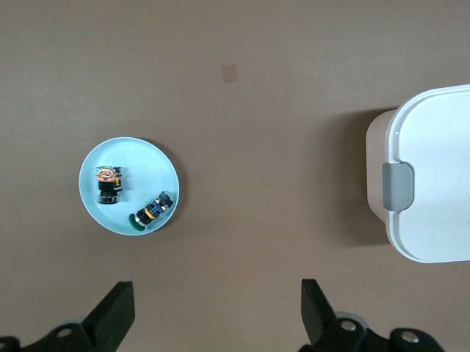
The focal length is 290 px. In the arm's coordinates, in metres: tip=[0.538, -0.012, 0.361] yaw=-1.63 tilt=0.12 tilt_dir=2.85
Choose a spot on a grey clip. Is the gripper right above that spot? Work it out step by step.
Grey clip: pixel (400, 187)
Going straight down, the gripper lands at: (237, 172)
Offset right in the image ≈ 0.219 m
Offset up in the image ≈ 0.005 m (measured parallel to the ground, though from here the point appears below the landing spot)
Image right, in the arm's axes = (cos(yaw), sin(yaw)) = (cos(-1.63), sin(-1.63)) = (-0.059, -0.998)
Image up, in the arm's axes = (-sin(yaw), cos(yaw)) = (0.998, -0.059)
Move = offset right * image right + offset up * image up = 0.219 * (-0.059, -0.998) + 0.005 * (0.998, -0.059) = (-0.008, -0.219) m
Goal = tip + move = (0.538, -0.012) + (-0.008, -0.219) = (0.530, -0.231) m
Distance to move = sqrt((-0.008)^2 + (-0.219)^2) = 0.219 m
Lined up (within 0.02 m)? 0.219 >= 0.02, so no
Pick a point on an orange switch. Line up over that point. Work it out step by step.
Orange switch: pixel (109, 184)
Going straight down, the gripper lands at: (237, 172)
Offset right in the image ≈ -0.227 m
Offset up in the image ≈ -0.013 m
Image right, in the arm's axes = (cos(yaw), sin(yaw)) = (cos(-1.63), sin(-1.63)) = (-0.059, -0.998)
Image up, in the arm's axes = (-sin(yaw), cos(yaw)) = (0.998, -0.059)
Move = offset right * image right + offset up * image up = -0.227 * (-0.059, -0.998) + (-0.013) * (0.998, -0.059) = (0.000, 0.227) m
Goal = tip + move = (0.538, -0.012) + (0.000, 0.227) = (0.538, 0.215) m
Distance to move = sqrt(0.000^2 + 0.227^2) = 0.227 m
Lined up before moving (within 0.02 m)? 0.227 >= 0.02, so no
